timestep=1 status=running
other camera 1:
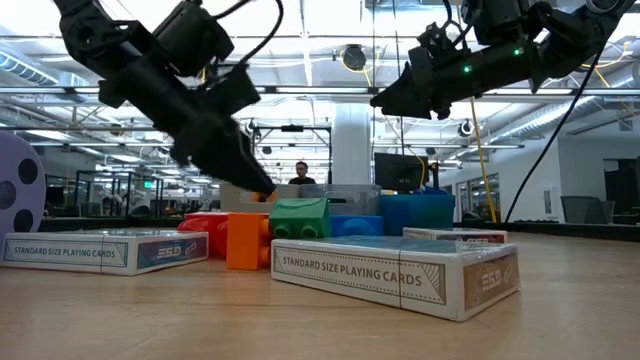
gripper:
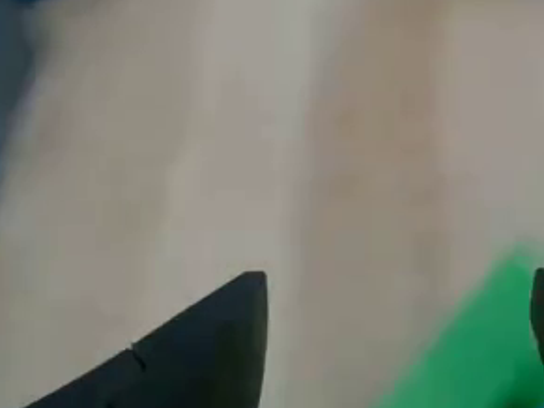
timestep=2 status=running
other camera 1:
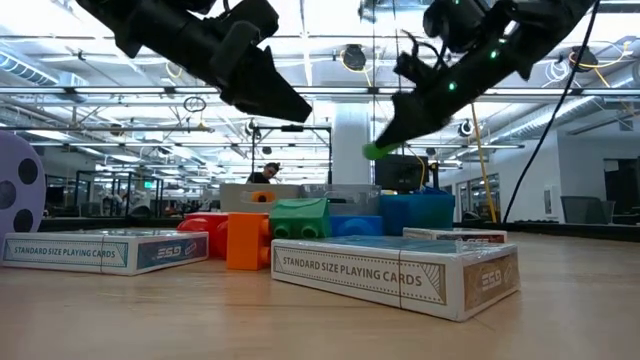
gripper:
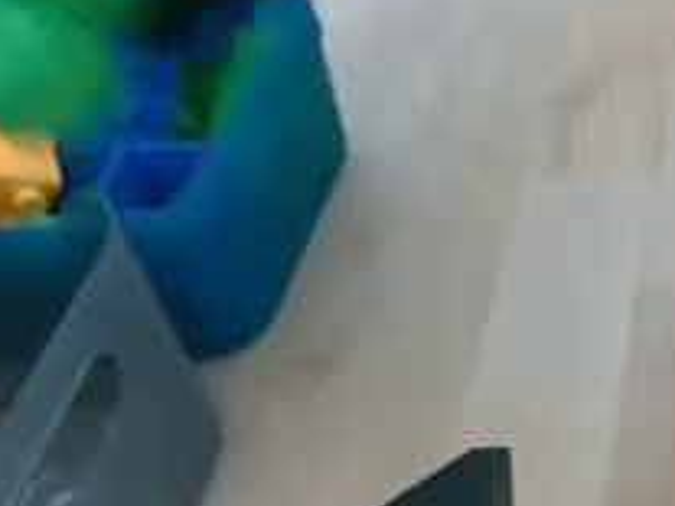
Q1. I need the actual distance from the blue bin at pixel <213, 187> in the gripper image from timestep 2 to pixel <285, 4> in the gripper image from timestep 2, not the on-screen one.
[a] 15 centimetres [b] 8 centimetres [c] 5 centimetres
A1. b

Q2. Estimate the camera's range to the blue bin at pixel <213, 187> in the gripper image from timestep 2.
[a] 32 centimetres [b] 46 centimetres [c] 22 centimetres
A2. a

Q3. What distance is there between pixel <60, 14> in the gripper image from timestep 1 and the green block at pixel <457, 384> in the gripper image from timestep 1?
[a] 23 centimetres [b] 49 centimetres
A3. a

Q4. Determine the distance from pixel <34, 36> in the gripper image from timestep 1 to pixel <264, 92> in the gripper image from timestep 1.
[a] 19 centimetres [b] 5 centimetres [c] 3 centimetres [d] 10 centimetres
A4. d

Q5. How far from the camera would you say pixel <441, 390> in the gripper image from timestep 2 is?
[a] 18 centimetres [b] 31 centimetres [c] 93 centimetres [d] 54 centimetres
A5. b

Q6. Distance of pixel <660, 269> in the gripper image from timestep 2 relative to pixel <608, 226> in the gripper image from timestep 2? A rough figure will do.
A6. 3 centimetres

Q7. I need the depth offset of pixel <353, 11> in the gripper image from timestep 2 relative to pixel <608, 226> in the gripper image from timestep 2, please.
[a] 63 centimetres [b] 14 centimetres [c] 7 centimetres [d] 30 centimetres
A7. b

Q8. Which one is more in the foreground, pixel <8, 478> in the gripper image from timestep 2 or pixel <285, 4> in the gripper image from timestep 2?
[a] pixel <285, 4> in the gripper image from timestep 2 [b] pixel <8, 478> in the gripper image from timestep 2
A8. b

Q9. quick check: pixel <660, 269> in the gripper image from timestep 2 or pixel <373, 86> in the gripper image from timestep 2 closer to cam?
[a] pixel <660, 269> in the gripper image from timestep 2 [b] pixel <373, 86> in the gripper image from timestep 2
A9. a

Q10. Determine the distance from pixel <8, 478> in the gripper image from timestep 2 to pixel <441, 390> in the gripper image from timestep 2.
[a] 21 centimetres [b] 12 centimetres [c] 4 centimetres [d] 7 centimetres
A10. b

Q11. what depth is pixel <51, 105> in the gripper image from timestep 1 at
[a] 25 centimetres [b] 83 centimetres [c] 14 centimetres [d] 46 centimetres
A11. a

